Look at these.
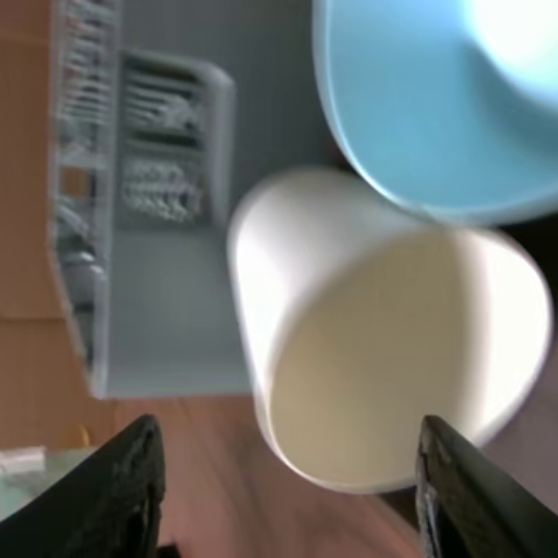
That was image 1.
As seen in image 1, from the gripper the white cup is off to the right.
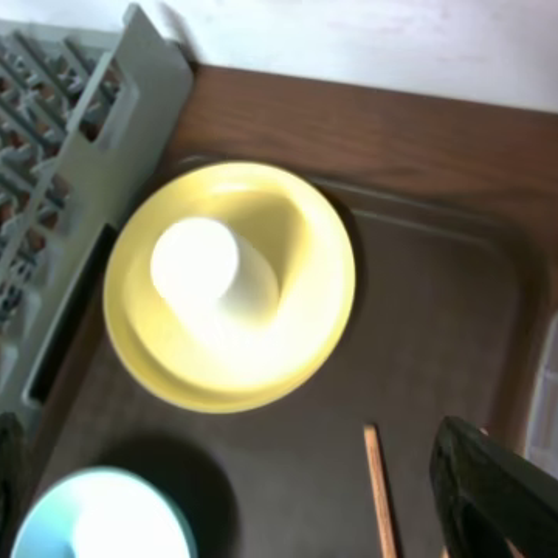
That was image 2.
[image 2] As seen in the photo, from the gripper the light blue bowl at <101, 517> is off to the left.
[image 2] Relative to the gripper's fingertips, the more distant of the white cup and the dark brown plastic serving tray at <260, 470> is the dark brown plastic serving tray.
